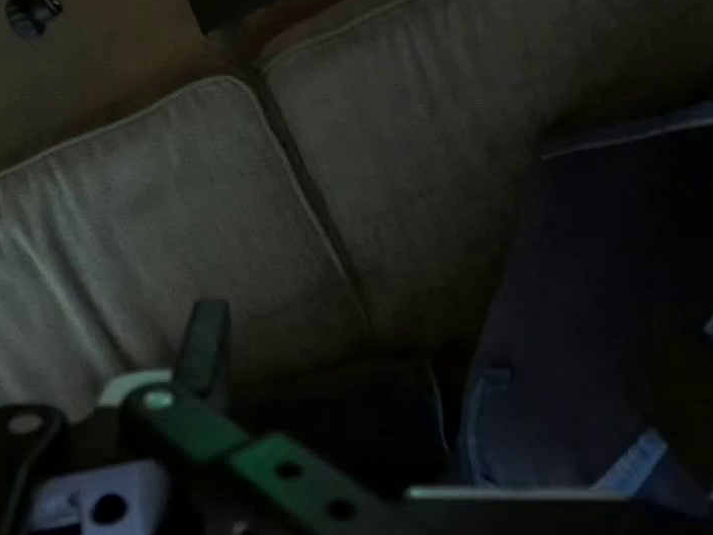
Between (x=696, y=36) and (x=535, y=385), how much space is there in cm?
39.5

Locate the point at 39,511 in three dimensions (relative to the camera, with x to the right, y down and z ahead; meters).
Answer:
(-0.040, 0.031, 0.092)

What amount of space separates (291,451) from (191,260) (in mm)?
710

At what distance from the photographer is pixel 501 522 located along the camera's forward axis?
0.094 meters

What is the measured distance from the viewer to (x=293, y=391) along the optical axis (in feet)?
2.403

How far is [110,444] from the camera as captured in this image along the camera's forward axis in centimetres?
11.0

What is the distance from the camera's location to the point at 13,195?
78.4 centimetres

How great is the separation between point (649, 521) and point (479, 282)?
0.711m

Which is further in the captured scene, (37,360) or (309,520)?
(37,360)

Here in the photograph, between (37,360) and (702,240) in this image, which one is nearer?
(702,240)

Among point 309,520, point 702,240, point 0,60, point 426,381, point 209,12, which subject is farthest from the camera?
point 0,60

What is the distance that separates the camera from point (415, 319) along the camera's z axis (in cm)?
81.9

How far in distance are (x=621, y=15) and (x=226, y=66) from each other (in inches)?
15.45

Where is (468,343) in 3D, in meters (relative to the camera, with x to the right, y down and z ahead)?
(0.118, 0.081, 0.811)

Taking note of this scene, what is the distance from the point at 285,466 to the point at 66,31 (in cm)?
127.5

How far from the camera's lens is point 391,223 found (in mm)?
791

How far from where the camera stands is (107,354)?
2.640ft

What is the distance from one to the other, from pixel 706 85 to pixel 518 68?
0.210 meters

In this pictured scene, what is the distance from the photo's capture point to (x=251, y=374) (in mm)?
815

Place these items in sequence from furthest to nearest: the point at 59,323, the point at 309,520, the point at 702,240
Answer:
1. the point at 59,323
2. the point at 702,240
3. the point at 309,520

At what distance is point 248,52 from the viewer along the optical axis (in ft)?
2.654

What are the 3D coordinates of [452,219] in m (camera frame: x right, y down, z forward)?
(0.099, -0.050, 0.786)

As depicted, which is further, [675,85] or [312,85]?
[312,85]
